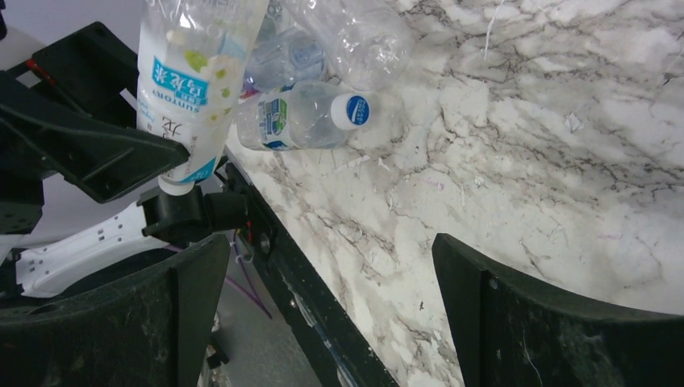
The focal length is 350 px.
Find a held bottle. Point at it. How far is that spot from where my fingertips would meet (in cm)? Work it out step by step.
Where the fingertips would meet: at (328, 239), depth: about 14.9 cm
Held bottle: at (189, 72), depth: about 19.8 cm
Ahead = object depth - fingertip depth = 19.8 - 14.9 = 4.9 cm
Right of the fingertips: about -8.1 cm
Down from the fingertips: about -8.8 cm
Distance = sqrt(ahead^2 + right^2 + down^2) = sqrt(4.9^2 + (-8.1)^2 + (-8.8)^2) = 12.9 cm
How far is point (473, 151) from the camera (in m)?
0.247
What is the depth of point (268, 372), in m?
0.594
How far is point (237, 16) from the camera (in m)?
0.185
